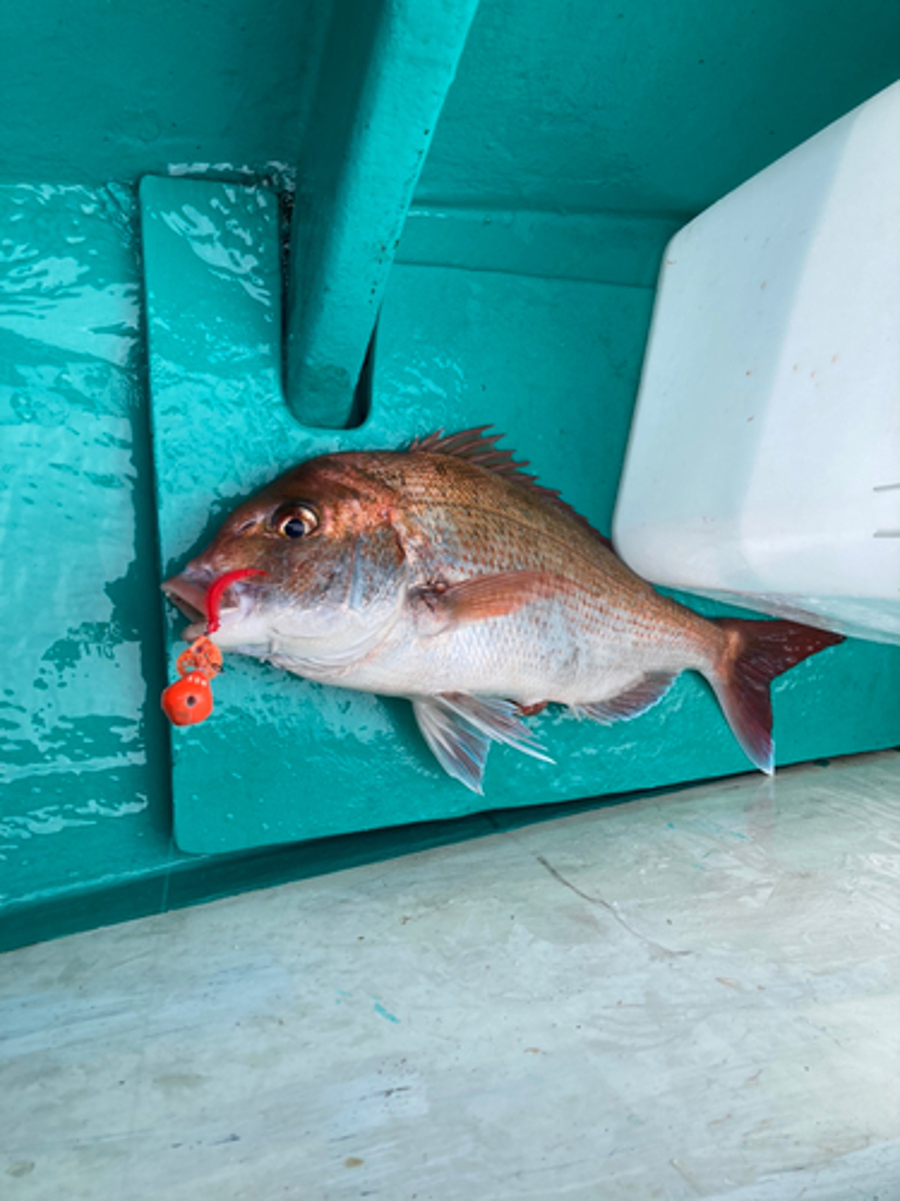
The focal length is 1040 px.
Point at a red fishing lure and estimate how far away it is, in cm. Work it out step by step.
Pixel: (200, 661)
Endpoints: (178, 724), (241, 568)
Size in the image = √((241 - 178)² + (724 - 568)²) = 168 px
Physical size ≈ 10.5 cm
Depth = focal length · physical size / size in the image = 1040 · 10.5 / 168 = 65.0 cm
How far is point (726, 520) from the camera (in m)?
0.69
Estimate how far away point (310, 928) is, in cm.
70.8
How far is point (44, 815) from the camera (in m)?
0.78
